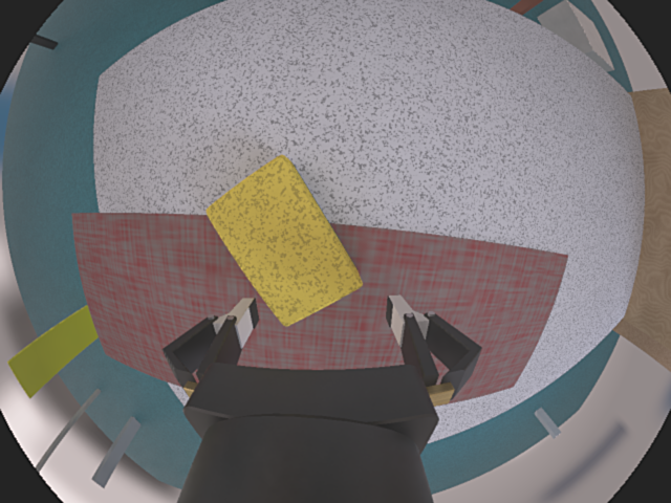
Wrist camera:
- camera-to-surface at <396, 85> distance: 152mm
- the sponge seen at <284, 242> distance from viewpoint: 147mm
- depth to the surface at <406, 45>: 140mm
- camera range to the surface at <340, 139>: 163mm
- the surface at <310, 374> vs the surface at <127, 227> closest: the surface at <310, 374>
